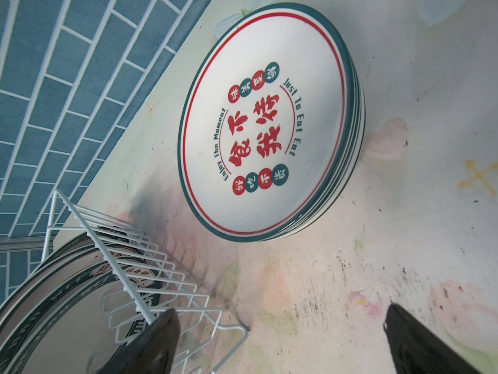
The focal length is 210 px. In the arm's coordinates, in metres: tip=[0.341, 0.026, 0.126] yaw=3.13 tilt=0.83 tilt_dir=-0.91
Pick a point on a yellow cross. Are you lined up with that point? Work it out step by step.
Yellow cross: at (470, 163)
Going straight down, the gripper lands at: (349, 274)
Gap right in the image ≈ 0.089 m
Gap up in the image ≈ 0.079 m
Image right, in the arm's axes = (cos(yaw), sin(yaw)) = (cos(3.13), sin(3.13)) = (-1.000, 0.012)
Image up, in the arm's axes = (-sin(yaw), cos(yaw)) = (-0.012, -1.000)
Move = gap right * image right + gap up * image up = 0.089 * (-1.000, 0.012) + 0.079 * (-0.012, -1.000) = (-0.090, -0.078) m
New position = tip + move = (0.341, 0.026) + (-0.090, -0.078) = (0.251, -0.052) m
Distance to move = sqrt((-0.090)^2 + (-0.078)^2) = 0.119 m
Lined up (within 0.02 m)? 0.119 >= 0.02, so no
